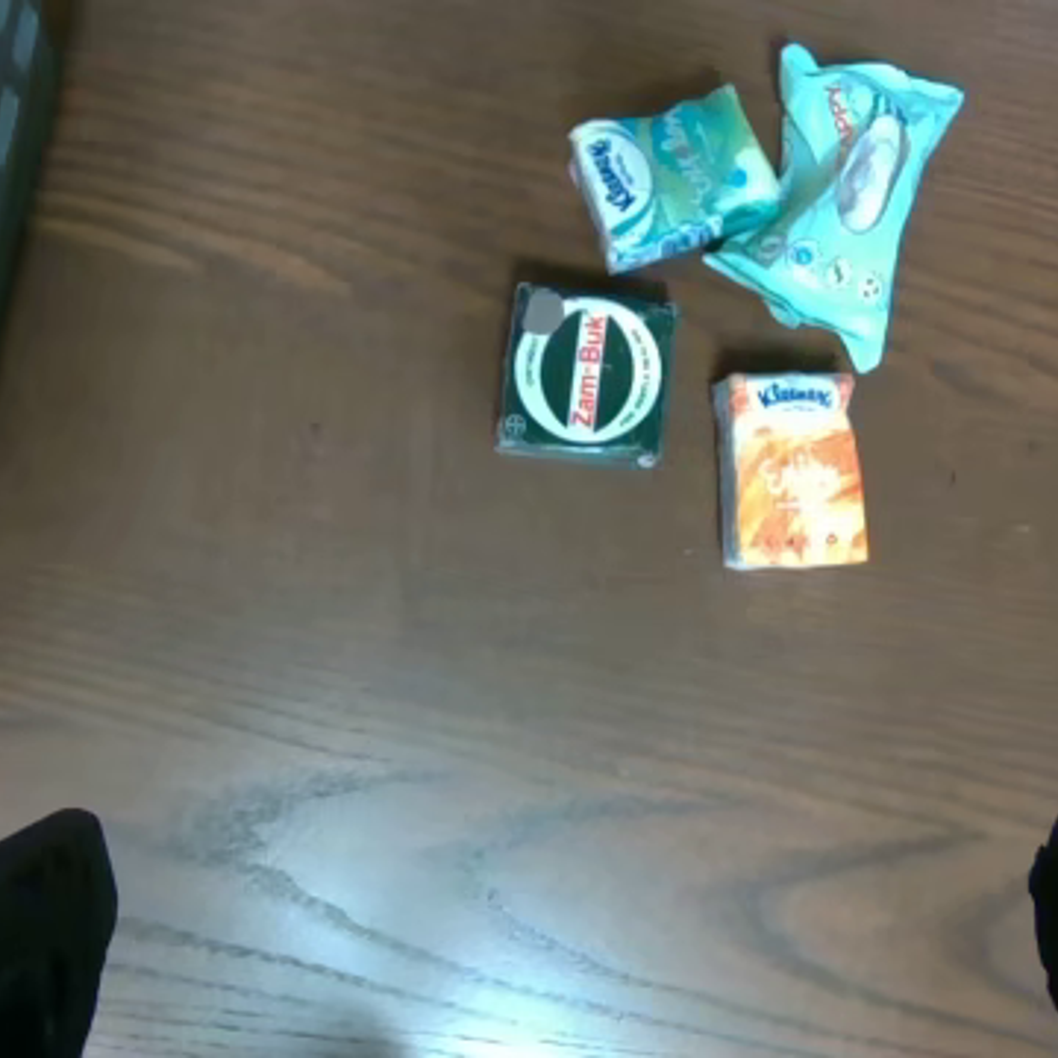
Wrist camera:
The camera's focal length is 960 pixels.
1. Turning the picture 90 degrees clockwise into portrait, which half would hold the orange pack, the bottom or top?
bottom
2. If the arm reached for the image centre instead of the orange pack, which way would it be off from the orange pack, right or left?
left
